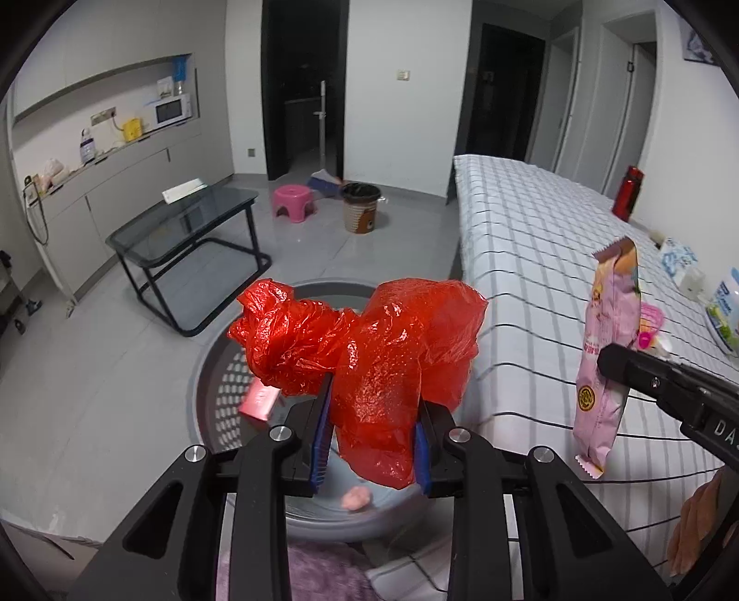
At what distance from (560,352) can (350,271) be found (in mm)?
1350

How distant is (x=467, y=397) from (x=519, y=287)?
0.501 ft

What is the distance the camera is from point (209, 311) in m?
1.246

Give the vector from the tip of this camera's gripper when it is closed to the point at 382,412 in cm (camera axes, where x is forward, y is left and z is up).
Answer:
(-3.9, -0.4, 0.0)

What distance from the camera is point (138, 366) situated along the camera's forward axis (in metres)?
0.980

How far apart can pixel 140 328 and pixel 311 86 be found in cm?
293.3

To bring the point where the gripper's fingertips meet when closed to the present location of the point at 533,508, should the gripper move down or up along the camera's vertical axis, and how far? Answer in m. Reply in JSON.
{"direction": "down", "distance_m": 0.017}

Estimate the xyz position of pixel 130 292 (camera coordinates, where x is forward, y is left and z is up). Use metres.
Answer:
(1.312, 1.518, 0.104)

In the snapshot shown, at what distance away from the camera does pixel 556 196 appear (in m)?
0.598

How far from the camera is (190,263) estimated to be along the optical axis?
4.998 feet

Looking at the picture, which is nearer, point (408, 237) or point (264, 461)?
point (264, 461)

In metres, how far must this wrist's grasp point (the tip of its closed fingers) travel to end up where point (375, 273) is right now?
1.410

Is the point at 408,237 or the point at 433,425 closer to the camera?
the point at 433,425

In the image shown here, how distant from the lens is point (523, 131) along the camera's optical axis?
8.582ft

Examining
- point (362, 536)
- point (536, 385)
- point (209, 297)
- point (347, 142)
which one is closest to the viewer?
point (362, 536)

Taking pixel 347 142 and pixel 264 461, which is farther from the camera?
pixel 347 142

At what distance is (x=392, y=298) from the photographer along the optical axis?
0.356 feet

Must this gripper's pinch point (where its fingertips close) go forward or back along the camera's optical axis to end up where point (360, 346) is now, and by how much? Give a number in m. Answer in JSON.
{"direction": "back", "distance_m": 0.030}

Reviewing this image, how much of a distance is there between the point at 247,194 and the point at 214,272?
523 millimetres

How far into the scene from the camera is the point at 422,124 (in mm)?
1832

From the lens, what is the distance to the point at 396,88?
1.676m

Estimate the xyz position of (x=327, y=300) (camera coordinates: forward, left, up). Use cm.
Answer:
(32.8, 5.0, 1.0)

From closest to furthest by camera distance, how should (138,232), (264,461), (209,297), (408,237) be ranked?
(264,461), (138,232), (209,297), (408,237)

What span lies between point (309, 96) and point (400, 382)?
3.525 metres

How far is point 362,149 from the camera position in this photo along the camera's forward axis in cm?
212.0

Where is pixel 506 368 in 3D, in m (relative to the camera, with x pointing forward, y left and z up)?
(0.215, -0.114, -0.050)

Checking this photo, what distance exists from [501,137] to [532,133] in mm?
445
